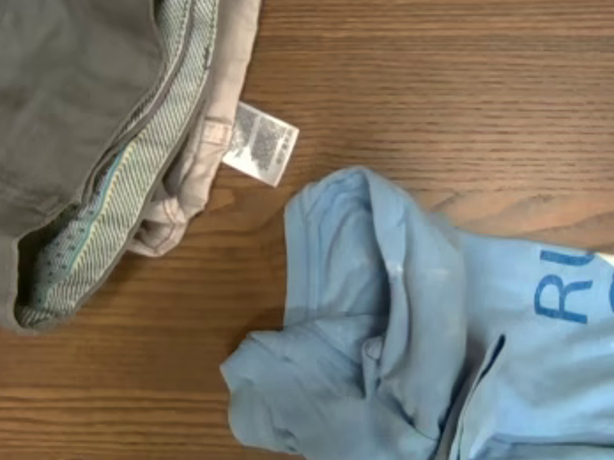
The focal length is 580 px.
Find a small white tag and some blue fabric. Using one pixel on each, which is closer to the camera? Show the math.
Small white tag: pixel (260, 145), depth ≈ 33.5 cm
Blue fabric: pixel (466, 370), depth ≈ 29.4 cm
Depths: 29.4 < 33.5
Answer: blue fabric
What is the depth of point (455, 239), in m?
0.335
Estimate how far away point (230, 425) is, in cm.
33.0
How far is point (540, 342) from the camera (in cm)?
33.4
